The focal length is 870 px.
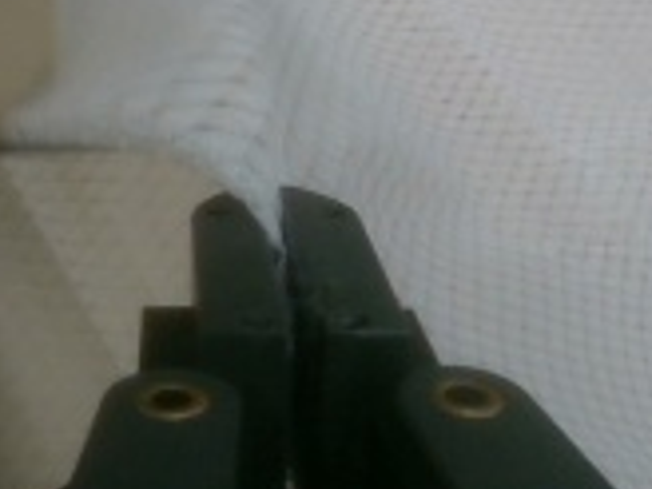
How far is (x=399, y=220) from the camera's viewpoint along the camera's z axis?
24.8cm

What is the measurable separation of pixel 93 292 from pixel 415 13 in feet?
0.452

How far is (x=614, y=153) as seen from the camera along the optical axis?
0.279 meters

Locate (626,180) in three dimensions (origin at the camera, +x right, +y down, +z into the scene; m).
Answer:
(0.088, -0.020, 0.276)

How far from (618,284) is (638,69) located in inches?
3.16

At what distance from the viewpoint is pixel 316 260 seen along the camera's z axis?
92 mm

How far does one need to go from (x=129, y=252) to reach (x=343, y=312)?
0.146m

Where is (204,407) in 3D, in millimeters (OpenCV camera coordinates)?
(-10, 13, 70)

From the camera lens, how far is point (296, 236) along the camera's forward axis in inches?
3.84

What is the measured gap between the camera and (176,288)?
21.8 cm

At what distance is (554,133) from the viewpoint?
27.5 cm

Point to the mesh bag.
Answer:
(574,81)

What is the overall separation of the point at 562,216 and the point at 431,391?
20.0 centimetres

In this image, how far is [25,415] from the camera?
0.646ft

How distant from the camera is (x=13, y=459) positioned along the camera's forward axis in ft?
0.630

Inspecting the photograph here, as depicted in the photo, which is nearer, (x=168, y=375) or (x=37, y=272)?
(x=168, y=375)

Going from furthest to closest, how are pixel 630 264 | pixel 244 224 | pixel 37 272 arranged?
pixel 630 264, pixel 37 272, pixel 244 224

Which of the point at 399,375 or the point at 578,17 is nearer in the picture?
the point at 399,375
